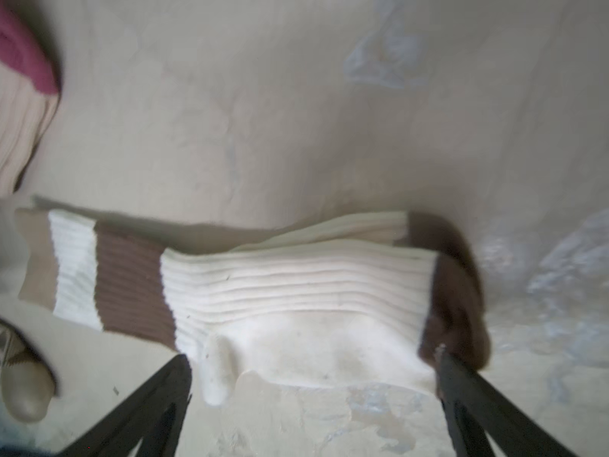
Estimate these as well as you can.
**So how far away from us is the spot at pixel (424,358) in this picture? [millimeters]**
111

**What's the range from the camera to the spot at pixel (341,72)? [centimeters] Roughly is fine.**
11

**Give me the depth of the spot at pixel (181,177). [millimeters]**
148

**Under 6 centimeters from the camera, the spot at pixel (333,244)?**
no

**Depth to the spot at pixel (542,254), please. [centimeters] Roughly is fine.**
10

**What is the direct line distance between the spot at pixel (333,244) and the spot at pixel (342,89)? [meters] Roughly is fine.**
0.06

